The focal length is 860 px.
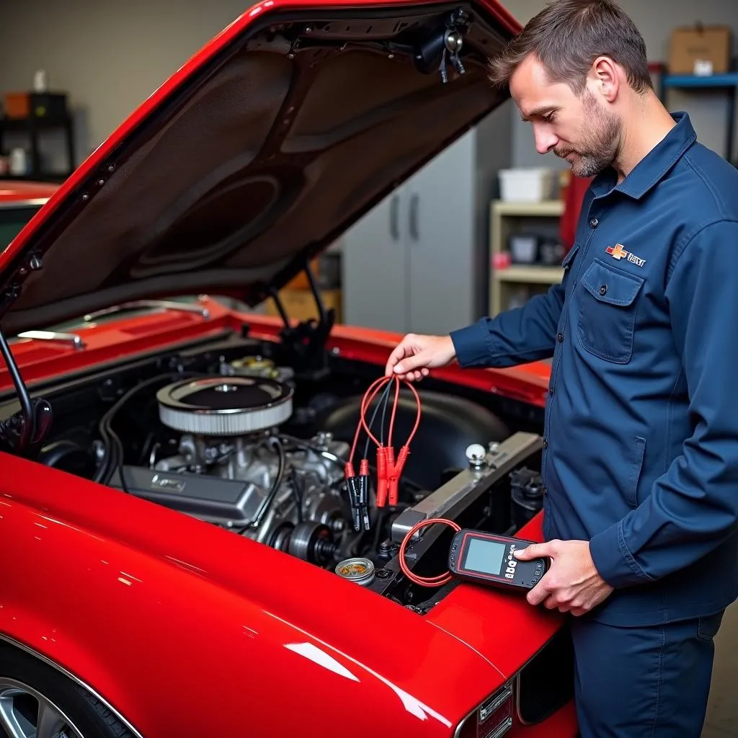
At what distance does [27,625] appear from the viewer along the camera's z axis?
1442mm

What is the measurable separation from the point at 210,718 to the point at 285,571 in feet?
0.77

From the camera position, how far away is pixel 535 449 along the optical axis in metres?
1.88

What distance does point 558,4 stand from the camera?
1.26m

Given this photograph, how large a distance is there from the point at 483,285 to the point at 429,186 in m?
0.78

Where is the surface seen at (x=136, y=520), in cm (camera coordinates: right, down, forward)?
(-39, 25, 144)

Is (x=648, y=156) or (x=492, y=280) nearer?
(x=648, y=156)

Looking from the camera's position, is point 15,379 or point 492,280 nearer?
point 15,379

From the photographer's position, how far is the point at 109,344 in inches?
91.6

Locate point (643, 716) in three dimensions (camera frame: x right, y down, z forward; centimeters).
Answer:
(41, 52, 128)

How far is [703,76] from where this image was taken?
4.85 meters

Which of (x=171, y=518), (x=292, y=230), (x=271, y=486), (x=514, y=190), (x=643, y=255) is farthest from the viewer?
(x=514, y=190)

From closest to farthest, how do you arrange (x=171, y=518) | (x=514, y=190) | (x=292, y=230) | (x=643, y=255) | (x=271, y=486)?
(x=643, y=255)
(x=171, y=518)
(x=271, y=486)
(x=292, y=230)
(x=514, y=190)

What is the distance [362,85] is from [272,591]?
106cm

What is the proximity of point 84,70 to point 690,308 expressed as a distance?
25.3 ft

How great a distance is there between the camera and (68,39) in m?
7.75

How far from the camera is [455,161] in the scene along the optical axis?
18.2 ft

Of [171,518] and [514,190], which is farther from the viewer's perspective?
[514,190]

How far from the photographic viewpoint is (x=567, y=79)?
1.21m

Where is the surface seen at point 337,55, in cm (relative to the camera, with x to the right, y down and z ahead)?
(-6, -58, 158)

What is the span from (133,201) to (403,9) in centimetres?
66

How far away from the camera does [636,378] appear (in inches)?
48.6

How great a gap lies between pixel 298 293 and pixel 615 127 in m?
4.86
